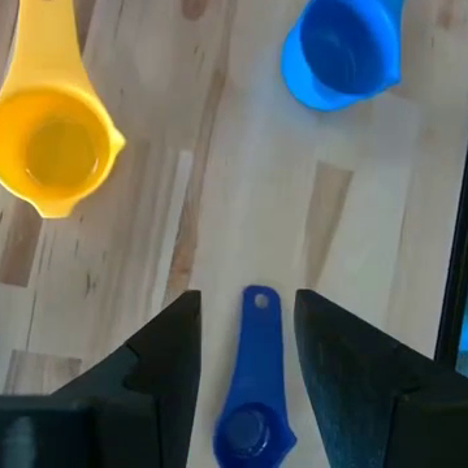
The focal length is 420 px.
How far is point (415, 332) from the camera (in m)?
0.339
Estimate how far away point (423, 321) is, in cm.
34.1
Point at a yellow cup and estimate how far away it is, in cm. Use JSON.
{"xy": [53, 142], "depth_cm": 27.3}
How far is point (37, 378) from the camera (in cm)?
27.1
